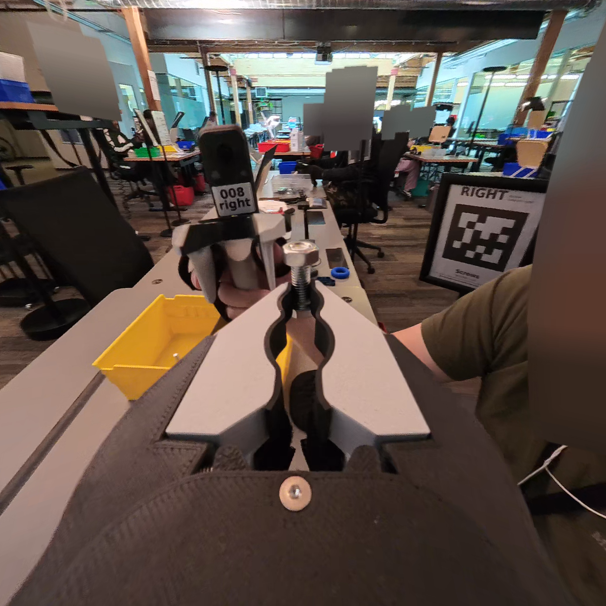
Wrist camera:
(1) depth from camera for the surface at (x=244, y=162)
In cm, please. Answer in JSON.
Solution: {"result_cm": 26.1}
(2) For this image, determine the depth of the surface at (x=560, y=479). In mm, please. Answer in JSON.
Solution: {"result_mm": 279}
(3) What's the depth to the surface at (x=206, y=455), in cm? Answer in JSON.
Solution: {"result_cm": 6.0}
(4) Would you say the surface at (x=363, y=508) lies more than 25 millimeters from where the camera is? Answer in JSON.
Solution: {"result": true}
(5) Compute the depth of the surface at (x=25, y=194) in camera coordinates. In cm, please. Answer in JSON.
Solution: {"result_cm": 75.8}
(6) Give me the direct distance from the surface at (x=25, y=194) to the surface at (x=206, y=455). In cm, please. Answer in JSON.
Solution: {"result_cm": 108.6}
